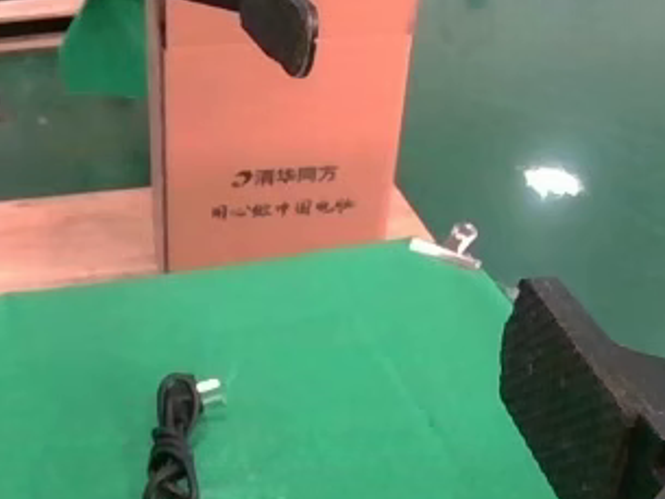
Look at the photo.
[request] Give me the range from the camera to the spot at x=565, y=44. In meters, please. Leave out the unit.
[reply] 2.988
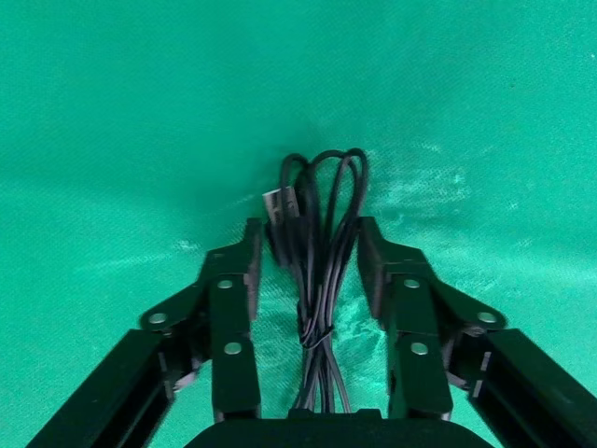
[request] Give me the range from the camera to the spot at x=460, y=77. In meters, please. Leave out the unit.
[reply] 0.171
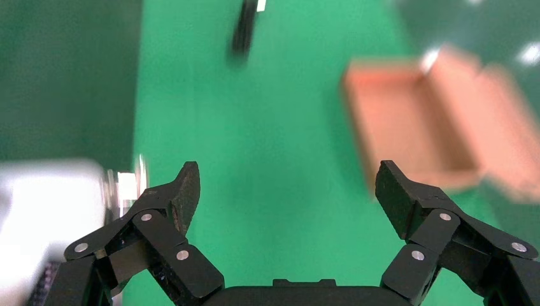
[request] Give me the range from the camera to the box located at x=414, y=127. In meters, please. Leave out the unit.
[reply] 0.518
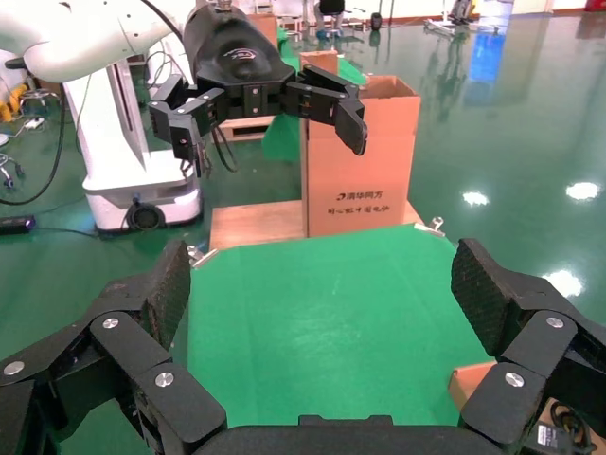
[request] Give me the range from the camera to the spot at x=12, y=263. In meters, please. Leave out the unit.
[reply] 2.022
